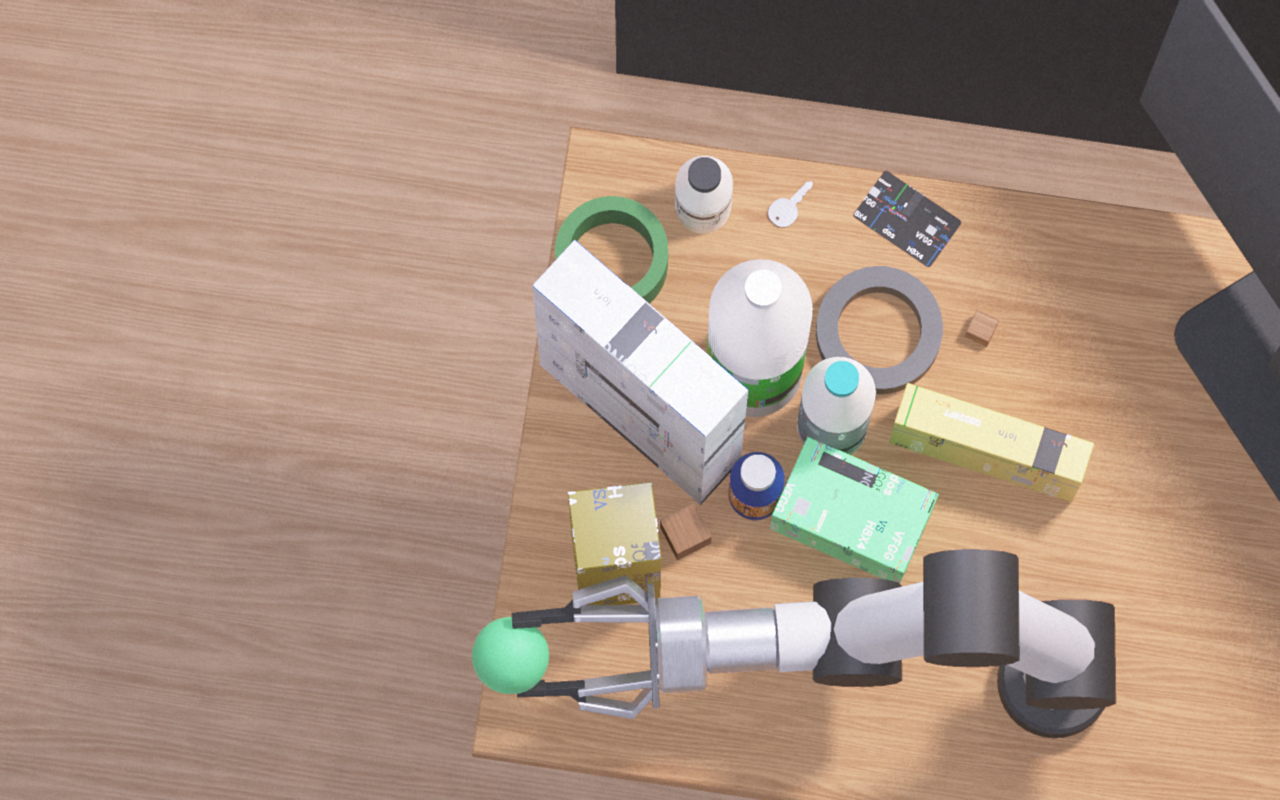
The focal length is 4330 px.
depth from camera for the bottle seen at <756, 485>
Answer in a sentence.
The bottle seen at <756, 485> sits about 3.80 m away.
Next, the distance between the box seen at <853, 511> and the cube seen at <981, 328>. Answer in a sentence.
It comes to 0.22 m.
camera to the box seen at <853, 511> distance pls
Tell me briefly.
Approximately 3.83 m.
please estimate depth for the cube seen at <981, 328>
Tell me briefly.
About 3.92 m.
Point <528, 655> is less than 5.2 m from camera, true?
yep
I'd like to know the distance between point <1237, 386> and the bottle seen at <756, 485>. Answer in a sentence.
It comes to 0.46 m.
